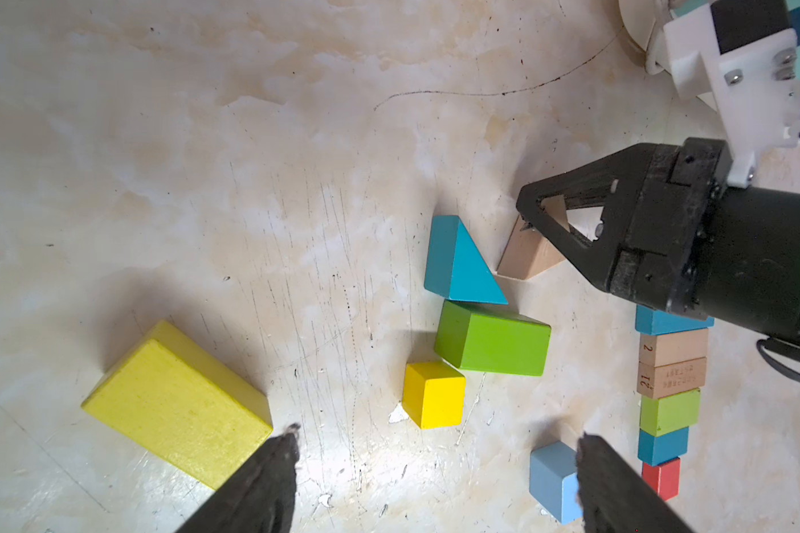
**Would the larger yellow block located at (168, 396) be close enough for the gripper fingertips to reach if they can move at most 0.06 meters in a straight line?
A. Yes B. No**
B.

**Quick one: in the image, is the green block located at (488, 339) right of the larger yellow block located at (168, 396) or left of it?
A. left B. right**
B.

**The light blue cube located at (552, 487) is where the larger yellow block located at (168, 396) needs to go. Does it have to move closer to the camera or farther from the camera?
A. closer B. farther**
B.

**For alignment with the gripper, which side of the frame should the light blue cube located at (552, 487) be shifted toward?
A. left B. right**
A.

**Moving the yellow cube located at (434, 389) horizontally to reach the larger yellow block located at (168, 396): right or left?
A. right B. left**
B.

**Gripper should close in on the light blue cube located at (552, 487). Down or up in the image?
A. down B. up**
A.

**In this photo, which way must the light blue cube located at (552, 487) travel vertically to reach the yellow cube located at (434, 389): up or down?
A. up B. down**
A.

